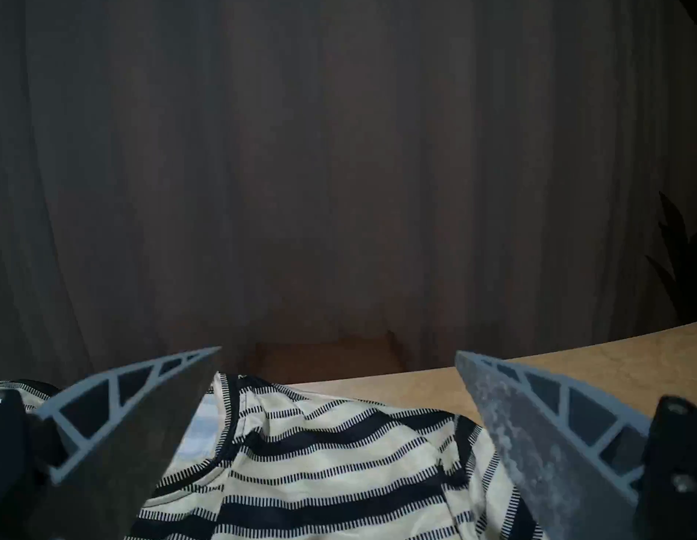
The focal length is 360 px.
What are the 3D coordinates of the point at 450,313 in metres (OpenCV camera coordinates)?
(0.279, 0.122, 0.978)

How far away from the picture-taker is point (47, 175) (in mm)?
733

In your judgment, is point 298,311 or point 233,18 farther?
point 298,311

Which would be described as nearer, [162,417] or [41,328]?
[162,417]

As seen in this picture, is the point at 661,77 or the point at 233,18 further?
the point at 661,77

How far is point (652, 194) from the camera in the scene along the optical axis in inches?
35.01

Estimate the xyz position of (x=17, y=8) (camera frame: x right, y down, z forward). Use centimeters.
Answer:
(-77.4, -60.5, 58.9)

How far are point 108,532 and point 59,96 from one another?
3.209ft

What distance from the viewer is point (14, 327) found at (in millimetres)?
834

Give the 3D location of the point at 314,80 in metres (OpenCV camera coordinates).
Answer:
(-0.072, -0.416, 0.750)

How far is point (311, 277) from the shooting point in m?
0.92

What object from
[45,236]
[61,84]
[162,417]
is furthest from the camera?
[45,236]

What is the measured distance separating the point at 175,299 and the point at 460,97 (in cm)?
84.7

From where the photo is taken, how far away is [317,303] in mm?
943

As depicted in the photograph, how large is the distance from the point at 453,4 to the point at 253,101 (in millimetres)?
495

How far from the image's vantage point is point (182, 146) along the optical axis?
767 mm

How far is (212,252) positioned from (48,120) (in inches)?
19.39

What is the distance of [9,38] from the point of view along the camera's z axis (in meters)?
0.61

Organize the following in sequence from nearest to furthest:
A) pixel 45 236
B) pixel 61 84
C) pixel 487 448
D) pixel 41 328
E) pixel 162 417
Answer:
pixel 162 417
pixel 487 448
pixel 61 84
pixel 45 236
pixel 41 328

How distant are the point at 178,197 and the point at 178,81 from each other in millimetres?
260

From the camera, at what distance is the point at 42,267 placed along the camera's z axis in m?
0.79

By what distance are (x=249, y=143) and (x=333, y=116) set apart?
20.1 centimetres

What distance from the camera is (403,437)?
0.23 meters
